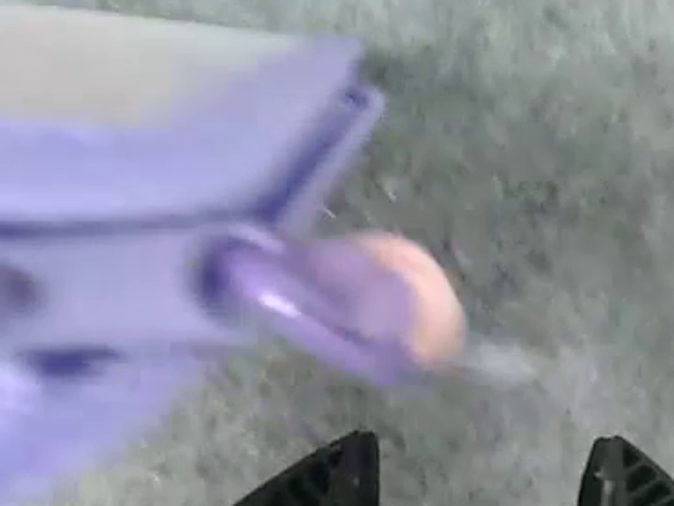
Operator: What distance separates the surface at (333, 411) from the camera? A rough figure will do. Tell me briefly.
Robot: Roughly 24 centimetres.
Operator: Estimate the distance between the camera and the surface at (452, 158). A rough figure will do. Answer in a sentence.
Robot: I'd estimate 24 centimetres.
Operator: Tell me the distance from the camera to the surface at (486, 377). A rough figure will do. Tell me briefly.
Robot: Around 24 centimetres.
Operator: What's the as-the-crow-flies distance from the surface at (333, 411) to the surface at (452, 158)? A rough figure will do. Tell me briefly.
Robot: 8 centimetres or so.
Operator: Please give distance of the surface at (470, 340) from the surface at (536, 97). A rough figure will do. Tell me briefly.
Robot: About 7 centimetres, straight-line.
Operator: What depth does the camera see the surface at (550, 163) at? A rough figure will do. Tell me briefly.
Robot: Estimated at 24 centimetres.
Operator: 20 centimetres — is the surface at (15, 50) closer than that to the camera? Answer yes or no.
Robot: no
Operator: What's the straight distance from the surface at (15, 50) over to the surface at (486, 377)? A rough figure will do. Tell me briefly.
Robot: About 17 centimetres.
